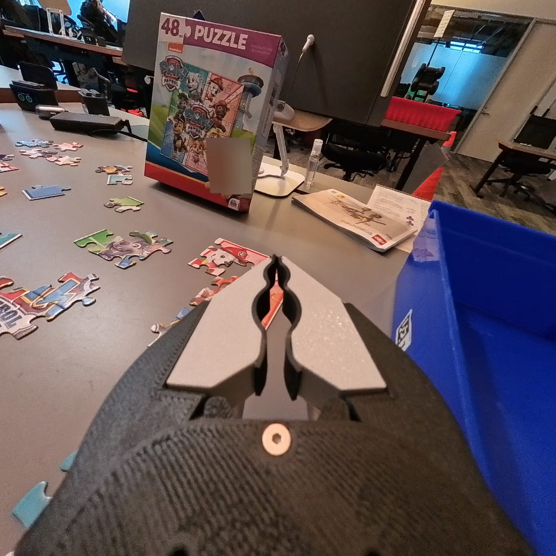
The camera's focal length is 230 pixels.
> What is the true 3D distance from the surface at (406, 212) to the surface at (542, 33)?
~7.313 m
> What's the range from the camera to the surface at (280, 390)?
~0.177 m
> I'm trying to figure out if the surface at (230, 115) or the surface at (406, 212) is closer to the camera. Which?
the surface at (230, 115)
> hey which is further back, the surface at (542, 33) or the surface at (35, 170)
the surface at (542, 33)
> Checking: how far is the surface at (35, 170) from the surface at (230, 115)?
~0.326 m
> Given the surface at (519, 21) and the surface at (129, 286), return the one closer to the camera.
the surface at (129, 286)
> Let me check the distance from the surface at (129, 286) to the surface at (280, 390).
~0.173 m
